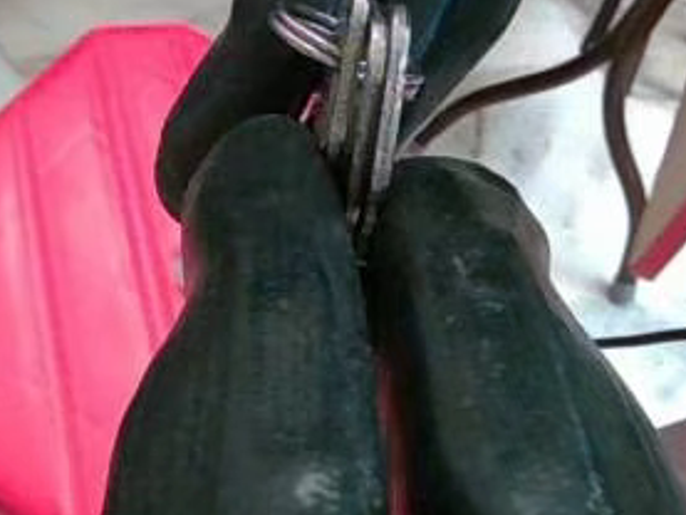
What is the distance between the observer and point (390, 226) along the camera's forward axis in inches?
3.30

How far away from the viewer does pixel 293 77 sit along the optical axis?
0.114 m

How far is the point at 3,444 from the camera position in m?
0.397

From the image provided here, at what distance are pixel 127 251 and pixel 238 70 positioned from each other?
0.352 metres

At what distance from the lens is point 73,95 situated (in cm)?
49.9

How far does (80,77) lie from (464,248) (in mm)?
464

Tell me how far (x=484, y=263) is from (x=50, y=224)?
407 mm

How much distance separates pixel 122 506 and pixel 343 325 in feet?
0.057

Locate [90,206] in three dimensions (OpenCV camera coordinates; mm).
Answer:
(-119, -24, 465)

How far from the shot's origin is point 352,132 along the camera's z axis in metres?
0.091

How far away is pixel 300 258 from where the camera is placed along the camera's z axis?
0.229 feet

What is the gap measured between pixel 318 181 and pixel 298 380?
2.5 cm

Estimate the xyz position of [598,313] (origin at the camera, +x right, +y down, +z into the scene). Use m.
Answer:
(0.259, 0.055, 1.054)

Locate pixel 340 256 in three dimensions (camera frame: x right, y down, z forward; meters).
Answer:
(0.000, 0.000, 0.072)

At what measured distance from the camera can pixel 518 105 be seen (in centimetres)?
120.1

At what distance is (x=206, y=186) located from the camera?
0.270 feet

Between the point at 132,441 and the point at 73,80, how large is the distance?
471 millimetres

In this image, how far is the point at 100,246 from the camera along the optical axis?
0.455m
